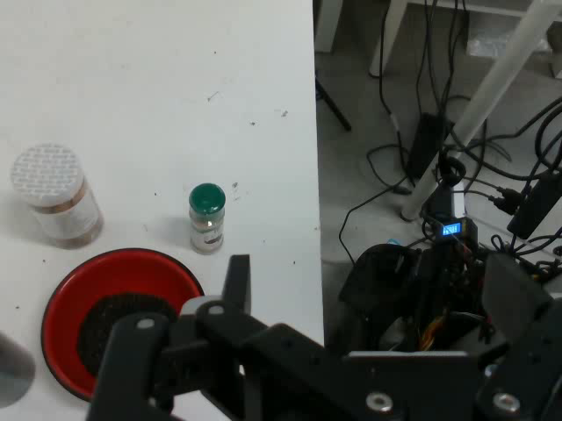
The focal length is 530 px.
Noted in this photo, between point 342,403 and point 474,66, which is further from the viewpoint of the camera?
point 474,66

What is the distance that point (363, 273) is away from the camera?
3.496 ft

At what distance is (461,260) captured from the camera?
2.928ft

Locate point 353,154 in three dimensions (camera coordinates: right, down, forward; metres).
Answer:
(0.182, -0.141, 1.354)

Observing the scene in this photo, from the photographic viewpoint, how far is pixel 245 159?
68.5 cm

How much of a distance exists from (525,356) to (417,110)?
1393 mm

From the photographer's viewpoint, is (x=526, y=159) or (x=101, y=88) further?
(x=526, y=159)

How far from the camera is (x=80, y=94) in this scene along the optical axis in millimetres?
704

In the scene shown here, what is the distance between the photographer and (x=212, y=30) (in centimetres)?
78.5

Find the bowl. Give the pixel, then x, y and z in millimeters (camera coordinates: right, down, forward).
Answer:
[66, 295], at (-210, 84, 523)

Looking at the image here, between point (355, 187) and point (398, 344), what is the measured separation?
0.489 metres

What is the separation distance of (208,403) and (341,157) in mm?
898

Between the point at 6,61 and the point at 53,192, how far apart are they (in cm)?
31.9

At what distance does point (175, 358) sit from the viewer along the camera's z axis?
12.6cm

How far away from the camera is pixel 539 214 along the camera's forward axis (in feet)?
1.946

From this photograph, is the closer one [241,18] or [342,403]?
[342,403]

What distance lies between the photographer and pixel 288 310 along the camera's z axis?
59.7 cm

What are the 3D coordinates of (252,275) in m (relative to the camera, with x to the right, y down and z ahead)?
(-0.034, 0.077, 0.611)

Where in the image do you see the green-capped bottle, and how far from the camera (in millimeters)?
(208, 218), 543 millimeters

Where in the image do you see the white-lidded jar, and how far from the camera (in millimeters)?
(55, 195), 503 millimeters
